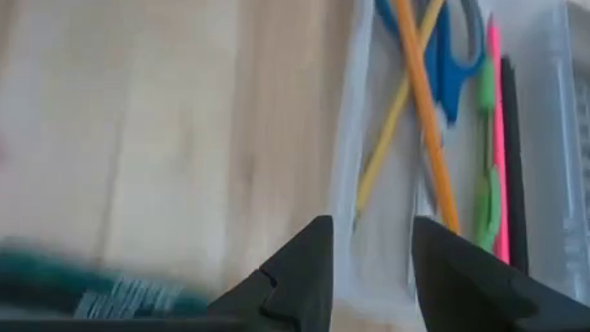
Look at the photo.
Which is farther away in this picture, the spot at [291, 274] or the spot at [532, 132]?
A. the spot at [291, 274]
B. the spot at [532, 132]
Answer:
B.
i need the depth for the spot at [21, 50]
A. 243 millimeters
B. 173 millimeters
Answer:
B.
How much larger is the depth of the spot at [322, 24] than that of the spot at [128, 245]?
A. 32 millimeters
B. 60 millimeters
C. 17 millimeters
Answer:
B.
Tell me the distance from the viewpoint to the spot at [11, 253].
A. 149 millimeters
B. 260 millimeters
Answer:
A.
